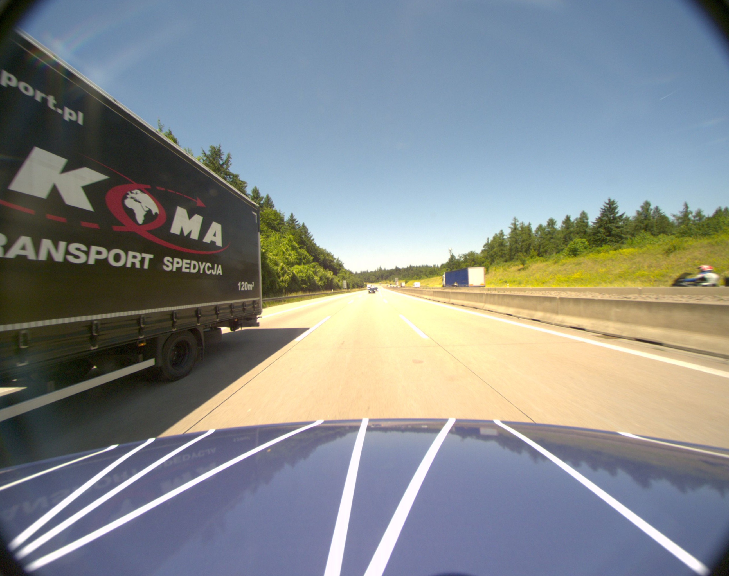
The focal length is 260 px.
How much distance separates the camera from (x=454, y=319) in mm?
12238

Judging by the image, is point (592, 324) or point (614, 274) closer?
point (592, 324)

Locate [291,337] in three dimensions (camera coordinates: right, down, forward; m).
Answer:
(-2.53, 1.59, 8.68)

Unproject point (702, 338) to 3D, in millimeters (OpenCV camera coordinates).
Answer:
(6821, 958, 5179)

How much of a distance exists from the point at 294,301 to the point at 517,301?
956 inches

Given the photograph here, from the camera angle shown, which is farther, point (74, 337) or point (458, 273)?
point (458, 273)

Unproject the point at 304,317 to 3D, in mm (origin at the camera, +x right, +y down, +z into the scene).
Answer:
(-3514, 1524, 14541)

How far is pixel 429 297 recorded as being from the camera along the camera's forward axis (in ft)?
94.4

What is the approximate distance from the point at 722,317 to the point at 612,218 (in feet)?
322

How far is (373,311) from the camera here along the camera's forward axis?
55.4ft

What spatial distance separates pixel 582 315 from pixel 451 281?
41.7 metres

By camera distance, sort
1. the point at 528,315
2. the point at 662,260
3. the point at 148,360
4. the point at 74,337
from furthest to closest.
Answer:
1. the point at 662,260
2. the point at 528,315
3. the point at 148,360
4. the point at 74,337

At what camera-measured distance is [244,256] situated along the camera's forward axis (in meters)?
6.66

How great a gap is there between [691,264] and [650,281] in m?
3.27

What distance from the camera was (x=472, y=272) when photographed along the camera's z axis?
38.0m

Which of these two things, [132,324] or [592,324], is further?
[592,324]

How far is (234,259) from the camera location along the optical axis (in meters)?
6.15

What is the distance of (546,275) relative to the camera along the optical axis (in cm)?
4742

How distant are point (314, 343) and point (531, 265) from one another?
62.9 m

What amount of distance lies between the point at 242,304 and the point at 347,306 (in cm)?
1535

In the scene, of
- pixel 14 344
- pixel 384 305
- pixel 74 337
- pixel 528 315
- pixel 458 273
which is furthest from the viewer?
pixel 458 273

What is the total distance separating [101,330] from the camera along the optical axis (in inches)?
120

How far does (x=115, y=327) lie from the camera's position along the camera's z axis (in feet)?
10.6
